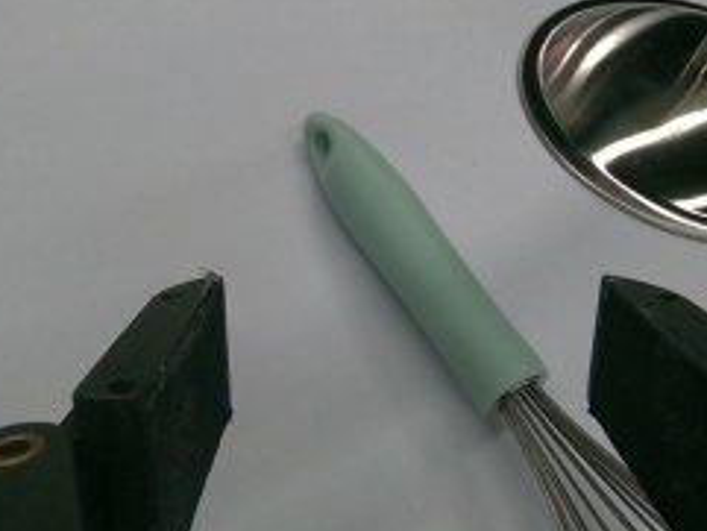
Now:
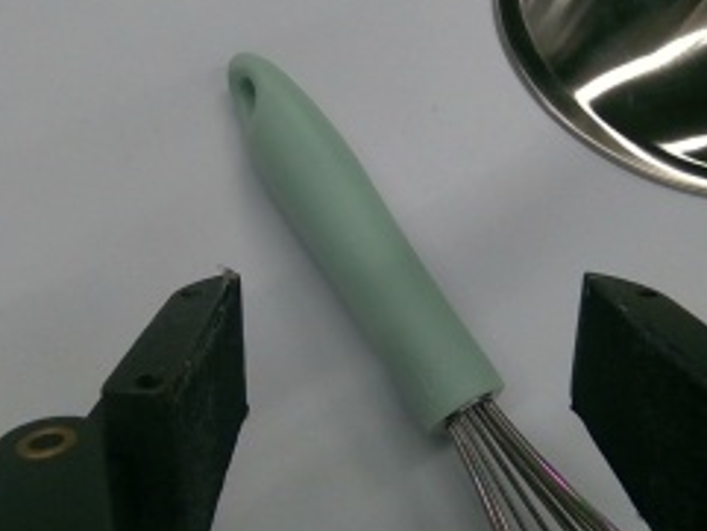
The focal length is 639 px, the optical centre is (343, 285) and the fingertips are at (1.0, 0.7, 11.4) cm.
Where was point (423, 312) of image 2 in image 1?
[476, 310]
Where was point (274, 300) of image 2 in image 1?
[335, 307]
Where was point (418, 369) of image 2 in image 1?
[472, 355]
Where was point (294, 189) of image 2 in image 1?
[363, 215]
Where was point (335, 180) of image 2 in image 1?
[399, 208]
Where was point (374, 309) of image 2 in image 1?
[432, 308]
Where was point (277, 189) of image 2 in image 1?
[347, 217]
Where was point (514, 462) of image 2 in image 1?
[558, 437]
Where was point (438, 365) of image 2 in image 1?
[489, 352]
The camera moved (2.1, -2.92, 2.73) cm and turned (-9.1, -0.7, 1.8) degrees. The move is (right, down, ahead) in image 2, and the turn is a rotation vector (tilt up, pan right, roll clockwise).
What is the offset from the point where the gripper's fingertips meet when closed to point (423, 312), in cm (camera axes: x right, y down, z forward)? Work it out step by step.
Same point in image 1: (476, 310)
Lens distortion: small
With the camera's turn undone = (476, 310) rotated by (9.1, 0.7, -1.8) degrees = (484, 204)
Parallax in y = 204 - 312 = -108 px
Pixels from centre = 204 - 285 = -81 px
Depth = (focal length × move down - pixels from centre × move ahead) / parallax = (639 × (-2.92) - (-81) × 2.73) / (-108) = (-1865.88 - (-221.13)) / (-108) = -1644.75 / (-108) = 15.2 cm
Right of the camera = (x - centre x) × depth / focal length = (423 - 343) × 15.2 / 639 = 1.9 cm
Down from the camera = (y - centre y) × depth / focal length = (312 - 285) × 15.2 / 639 = 0.6 cm
From the fingertips = (right, down, depth) - fingertips = (1.9, 0.6, 15.2) - (1.0, 0.7, 11.4) = (0.9, -0.1, 3.8) cm
Between the fingers? no
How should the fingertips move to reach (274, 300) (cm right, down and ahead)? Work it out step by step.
Same point in image 1: (335, 307)
Lens distortion: small
With the camera's turn undone = (335, 307) rotated by (9.1, 0.7, -1.8) degrees = (342, 205)
Parallax in y = 205 - 300 = -95 px
Pixels from centre = 205 - 285 = -80 px
Depth = (focal length × move down - pixels from centre × move ahead) / parallax = (639 × (-2.92) - (-80) × 2.73) / (-95) = (-1865.88 - (-218.4)) / (-95) = -1647.48 / (-95) = 17.3 cm
Right of the camera = (x - centre x) × depth / focal length = (274 - 343) × 17.3 / 639 = -1.9 cm
Down from the camera = (y - centre y) × depth / focal length = (300 - 285) × 17.3 / 639 = 0.4 cm
From the fingertips = (right, down, depth) - fingertips = (-1.9, 0.4, 17.3) - (1.0, 0.7, 11.4) = (-2.9, -0.3, 5.9) cm
Between the fingers? no
